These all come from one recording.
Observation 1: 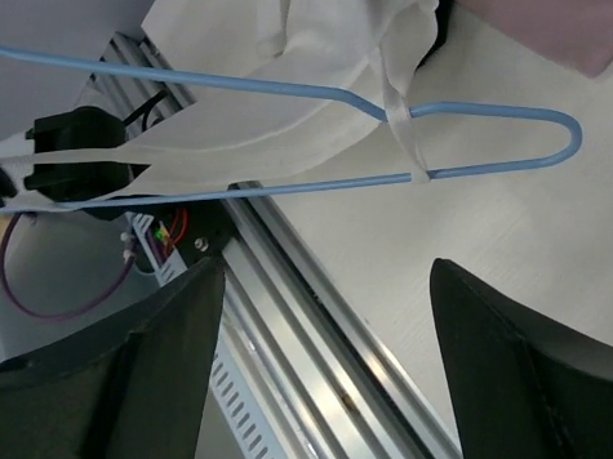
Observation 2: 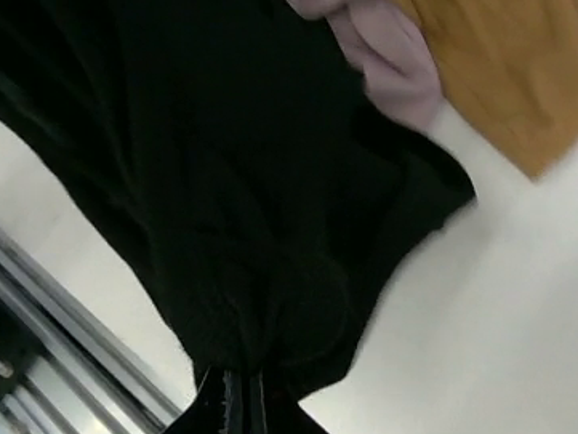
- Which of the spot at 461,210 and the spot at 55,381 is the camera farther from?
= spot at 55,381
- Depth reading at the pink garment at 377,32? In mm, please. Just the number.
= 470
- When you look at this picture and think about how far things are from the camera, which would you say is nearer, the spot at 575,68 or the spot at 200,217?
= spot at 200,217
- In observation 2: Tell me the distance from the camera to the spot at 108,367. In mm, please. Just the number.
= 489
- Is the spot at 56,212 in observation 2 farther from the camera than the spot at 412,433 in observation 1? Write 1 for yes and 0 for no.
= 1
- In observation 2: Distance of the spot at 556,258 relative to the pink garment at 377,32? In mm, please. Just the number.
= 202
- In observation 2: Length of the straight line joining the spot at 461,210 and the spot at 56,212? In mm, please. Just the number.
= 356
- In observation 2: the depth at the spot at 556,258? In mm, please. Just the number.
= 398
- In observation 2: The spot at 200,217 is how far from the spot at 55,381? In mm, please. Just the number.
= 388
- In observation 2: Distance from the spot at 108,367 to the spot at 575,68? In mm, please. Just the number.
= 398
